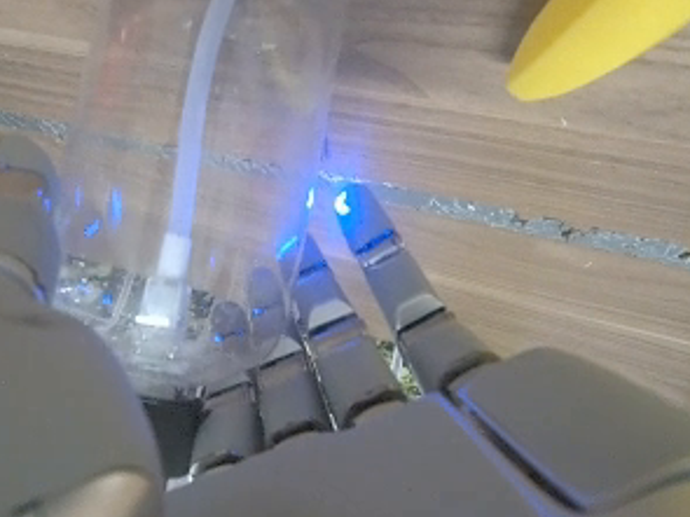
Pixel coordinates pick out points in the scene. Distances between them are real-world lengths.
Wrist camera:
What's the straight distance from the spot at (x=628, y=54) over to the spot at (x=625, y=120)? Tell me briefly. Looks like 6.4 centimetres.
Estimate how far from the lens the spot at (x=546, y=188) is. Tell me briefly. About 28.0 centimetres from the camera.
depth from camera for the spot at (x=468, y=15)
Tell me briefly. Somewhere near 20.9 centimetres.
